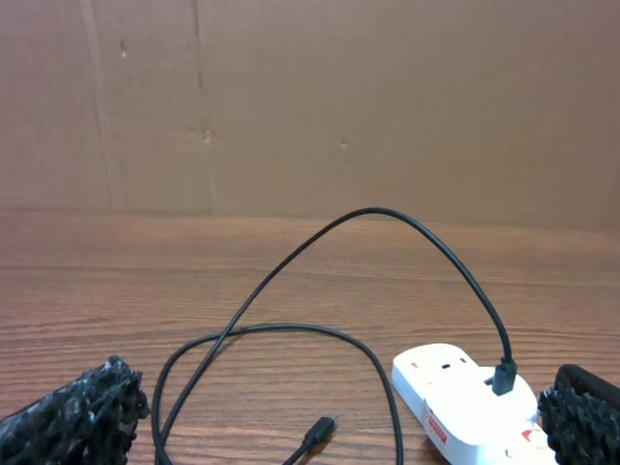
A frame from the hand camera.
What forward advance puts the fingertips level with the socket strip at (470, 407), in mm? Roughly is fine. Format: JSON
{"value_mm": 114}
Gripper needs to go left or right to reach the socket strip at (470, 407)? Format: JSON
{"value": "right"}
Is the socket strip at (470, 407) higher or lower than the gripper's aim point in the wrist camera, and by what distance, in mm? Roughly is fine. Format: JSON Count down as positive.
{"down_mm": 131}
